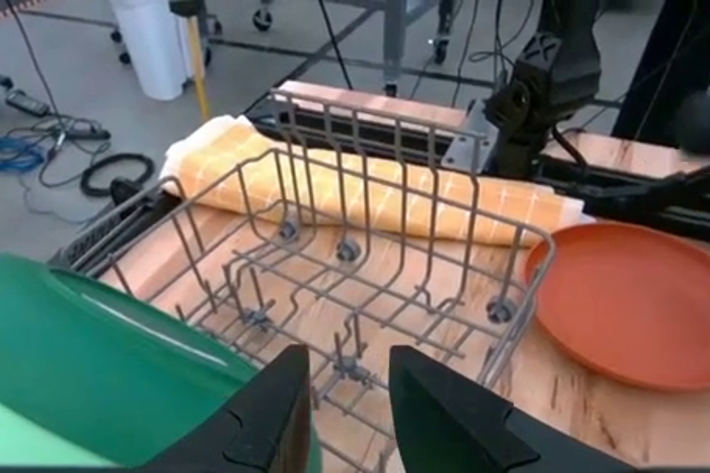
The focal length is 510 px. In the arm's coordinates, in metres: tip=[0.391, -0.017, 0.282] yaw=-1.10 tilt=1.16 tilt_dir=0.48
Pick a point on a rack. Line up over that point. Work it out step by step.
Rack: pixel (380, 266)
Spot straight below the gripper: below the image
Gap right in the image: about 0.062 m
Gap up in the image: about 0.344 m
Image right, in the arm's axes = (cos(yaw), sin(yaw)) = (cos(-1.10), sin(-1.10)) = (0.454, -0.891)
Image up, in the arm's axes = (-sin(yaw), cos(yaw)) = (0.891, 0.454)
Move = gap right * image right + gap up * image up = 0.062 * (0.454, -0.891) + 0.344 * (0.891, 0.454) = (0.335, 0.101) m
New position = tip + move = (0.391, -0.017) + (0.335, 0.101) = (0.726, 0.084) m
Distance to move = sqrt(0.335^2 + 0.101^2) = 0.350 m
Lined up before moving (within 0.02 m)? 0.350 >= 0.02, so no
